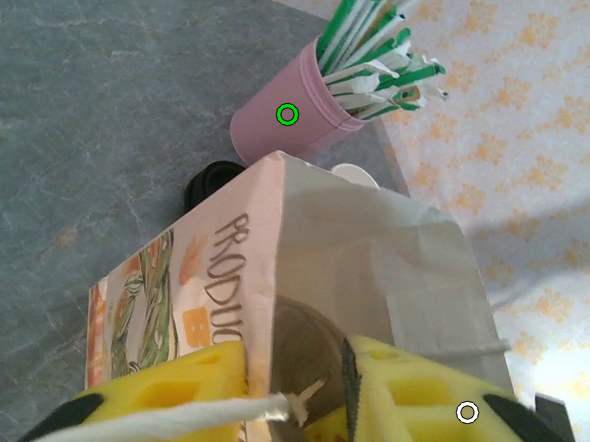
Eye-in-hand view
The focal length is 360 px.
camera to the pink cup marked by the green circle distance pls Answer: 39 cm or so.
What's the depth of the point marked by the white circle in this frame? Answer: Around 6 cm.
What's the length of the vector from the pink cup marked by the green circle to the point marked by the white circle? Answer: About 36 cm, straight-line.
